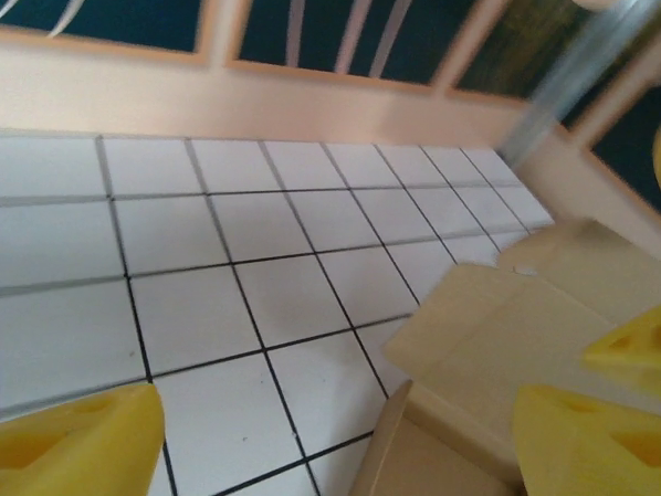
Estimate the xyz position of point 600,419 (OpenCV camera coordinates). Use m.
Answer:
(0.045, 0.029, 0.073)

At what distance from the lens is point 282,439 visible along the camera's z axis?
0.35 meters

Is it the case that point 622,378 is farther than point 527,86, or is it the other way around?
point 527,86

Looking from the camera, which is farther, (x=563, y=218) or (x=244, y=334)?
(x=563, y=218)

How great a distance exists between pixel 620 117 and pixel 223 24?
636 millimetres

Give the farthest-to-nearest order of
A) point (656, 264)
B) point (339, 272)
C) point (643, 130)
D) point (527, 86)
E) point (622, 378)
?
point (527, 86)
point (643, 130)
point (339, 272)
point (656, 264)
point (622, 378)

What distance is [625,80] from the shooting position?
2.285ft

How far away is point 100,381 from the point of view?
331 mm

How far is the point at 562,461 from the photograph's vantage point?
0.07 metres

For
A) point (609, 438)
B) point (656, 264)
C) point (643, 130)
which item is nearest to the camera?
point (609, 438)

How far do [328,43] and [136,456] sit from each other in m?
0.53

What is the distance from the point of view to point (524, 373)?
0.30 metres

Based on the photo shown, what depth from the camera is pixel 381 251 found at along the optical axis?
1.794 ft

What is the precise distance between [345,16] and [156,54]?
21.7cm

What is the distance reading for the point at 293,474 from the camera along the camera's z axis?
0.34 m

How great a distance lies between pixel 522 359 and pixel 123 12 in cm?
45.5

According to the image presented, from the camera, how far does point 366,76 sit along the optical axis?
591 millimetres

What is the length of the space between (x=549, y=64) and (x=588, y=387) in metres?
0.63

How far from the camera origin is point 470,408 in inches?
13.92

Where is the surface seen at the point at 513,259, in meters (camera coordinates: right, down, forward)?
(0.110, 0.007, 0.263)

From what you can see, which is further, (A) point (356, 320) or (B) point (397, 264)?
(B) point (397, 264)

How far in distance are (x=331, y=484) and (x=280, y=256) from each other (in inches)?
9.04

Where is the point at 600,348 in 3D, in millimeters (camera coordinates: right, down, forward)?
(99, 37, 159)
